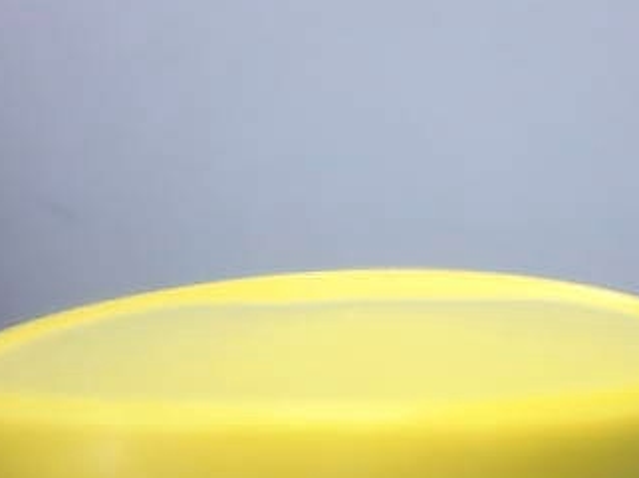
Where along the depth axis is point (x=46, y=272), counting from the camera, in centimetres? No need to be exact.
188 centimetres.
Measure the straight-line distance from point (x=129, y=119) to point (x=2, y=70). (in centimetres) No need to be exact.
42 centimetres.
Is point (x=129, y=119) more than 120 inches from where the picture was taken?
No.
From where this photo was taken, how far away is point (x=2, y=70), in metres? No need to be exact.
1.64 metres.
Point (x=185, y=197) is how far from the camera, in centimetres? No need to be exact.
129 centimetres.
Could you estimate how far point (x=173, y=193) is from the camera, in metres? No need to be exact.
1.32 metres.
